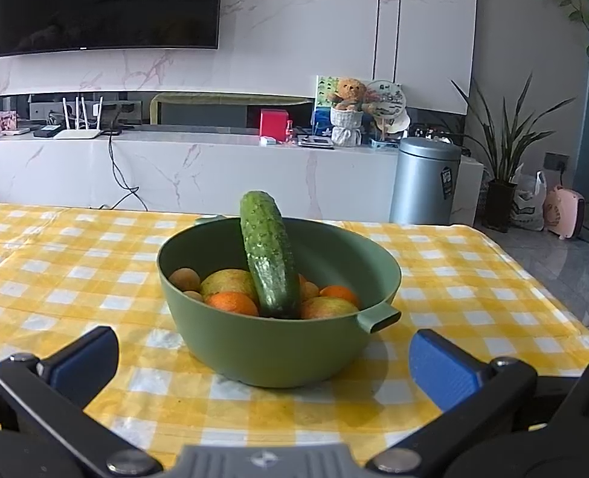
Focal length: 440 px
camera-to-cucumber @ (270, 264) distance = 0.348m.
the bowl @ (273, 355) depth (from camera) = 0.292m.
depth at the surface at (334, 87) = 1.928m.
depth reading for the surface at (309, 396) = 0.326m.
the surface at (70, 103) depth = 1.856m.
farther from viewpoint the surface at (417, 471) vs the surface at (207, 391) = The surface at (207, 391).
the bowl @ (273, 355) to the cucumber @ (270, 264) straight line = 0.080m.
